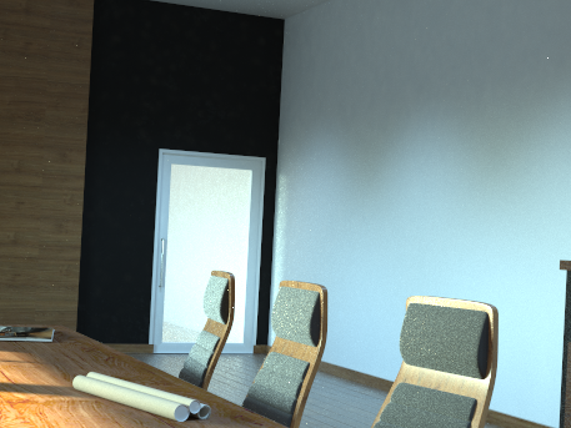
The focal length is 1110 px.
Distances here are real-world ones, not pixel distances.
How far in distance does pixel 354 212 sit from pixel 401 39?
1.71 m

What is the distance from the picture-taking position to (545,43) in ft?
25.3

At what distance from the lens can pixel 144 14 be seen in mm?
11708

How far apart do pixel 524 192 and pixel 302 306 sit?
4.42 meters

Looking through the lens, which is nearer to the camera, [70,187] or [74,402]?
[74,402]

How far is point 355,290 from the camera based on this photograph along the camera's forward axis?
10275 millimetres

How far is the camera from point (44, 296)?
36.8 feet

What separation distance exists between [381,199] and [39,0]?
408 centimetres

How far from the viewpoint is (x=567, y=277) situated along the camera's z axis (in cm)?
611

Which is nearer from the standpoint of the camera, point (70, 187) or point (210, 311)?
point (210, 311)

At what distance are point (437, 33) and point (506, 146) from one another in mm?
1494

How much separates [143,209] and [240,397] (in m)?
3.47

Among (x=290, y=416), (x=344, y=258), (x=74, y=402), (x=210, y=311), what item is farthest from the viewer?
(x=344, y=258)

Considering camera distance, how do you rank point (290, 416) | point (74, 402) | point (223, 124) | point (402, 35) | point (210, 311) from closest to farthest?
point (74, 402)
point (290, 416)
point (210, 311)
point (402, 35)
point (223, 124)

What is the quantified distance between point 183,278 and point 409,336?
8791 millimetres

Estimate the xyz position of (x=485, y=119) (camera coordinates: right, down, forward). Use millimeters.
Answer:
(1521, -722, 8363)

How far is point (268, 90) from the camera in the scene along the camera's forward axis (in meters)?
12.2

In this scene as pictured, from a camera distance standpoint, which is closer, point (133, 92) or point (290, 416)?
point (290, 416)

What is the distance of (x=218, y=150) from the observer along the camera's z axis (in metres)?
12.0

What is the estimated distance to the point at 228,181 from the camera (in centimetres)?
1208

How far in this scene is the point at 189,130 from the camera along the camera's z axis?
468 inches

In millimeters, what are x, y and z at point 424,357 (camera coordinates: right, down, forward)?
(400, 414, 3167)

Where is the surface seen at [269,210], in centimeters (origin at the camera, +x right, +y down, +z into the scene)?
(-18, -4, 1223)
